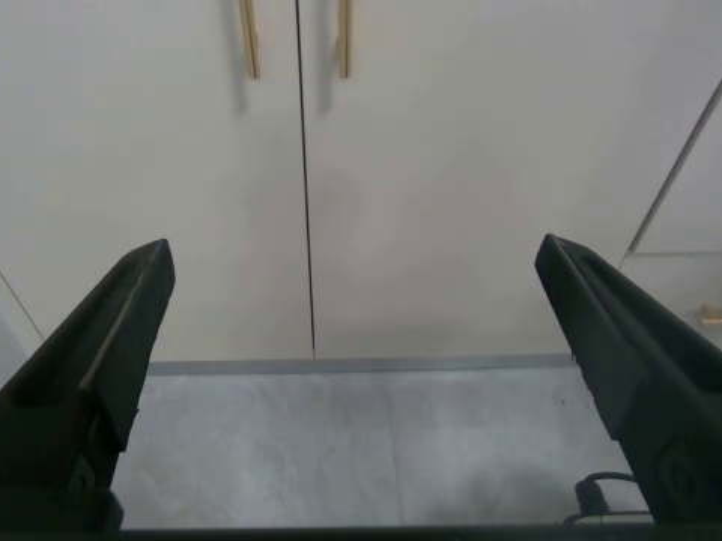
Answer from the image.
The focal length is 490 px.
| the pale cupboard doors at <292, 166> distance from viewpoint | 505 millimeters |
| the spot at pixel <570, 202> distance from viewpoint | 571 millimeters |
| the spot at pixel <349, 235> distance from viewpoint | 575 millimeters |
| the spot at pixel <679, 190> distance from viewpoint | 574 millimeters |
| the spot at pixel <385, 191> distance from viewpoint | 537 millimeters |
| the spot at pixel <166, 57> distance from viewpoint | 420 millimeters |
